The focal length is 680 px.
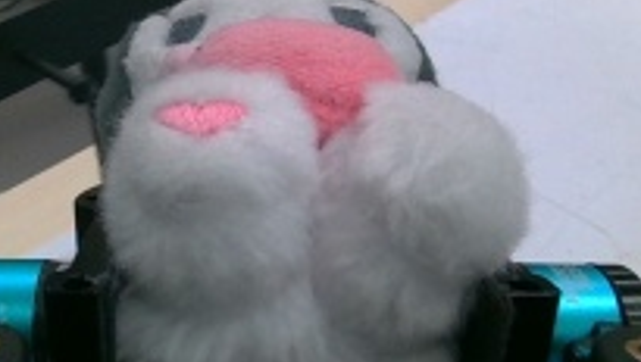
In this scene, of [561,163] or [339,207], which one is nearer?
[339,207]

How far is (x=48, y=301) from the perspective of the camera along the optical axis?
70 millimetres

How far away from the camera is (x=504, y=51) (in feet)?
1.87

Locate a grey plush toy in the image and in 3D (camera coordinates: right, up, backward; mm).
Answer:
(307, 238), at (-2, -6, -69)

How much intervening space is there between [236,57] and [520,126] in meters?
0.44

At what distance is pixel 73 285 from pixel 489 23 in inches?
22.61

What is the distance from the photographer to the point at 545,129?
494 millimetres

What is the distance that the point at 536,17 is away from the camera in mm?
612

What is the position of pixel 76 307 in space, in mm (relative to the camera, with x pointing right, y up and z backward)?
(-26, -14, -70)

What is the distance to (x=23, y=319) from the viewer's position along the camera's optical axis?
74 millimetres

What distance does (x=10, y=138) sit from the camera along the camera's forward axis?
150.1cm

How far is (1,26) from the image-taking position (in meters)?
0.20

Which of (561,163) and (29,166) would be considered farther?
(29,166)

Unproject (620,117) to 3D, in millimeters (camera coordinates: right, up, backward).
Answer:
(201, 43, -506)

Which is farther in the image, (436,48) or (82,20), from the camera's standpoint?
(436,48)

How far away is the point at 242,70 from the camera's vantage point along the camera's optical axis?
8.1cm

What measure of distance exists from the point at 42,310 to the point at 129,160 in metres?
0.02

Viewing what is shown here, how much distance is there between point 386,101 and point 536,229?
14.36 inches
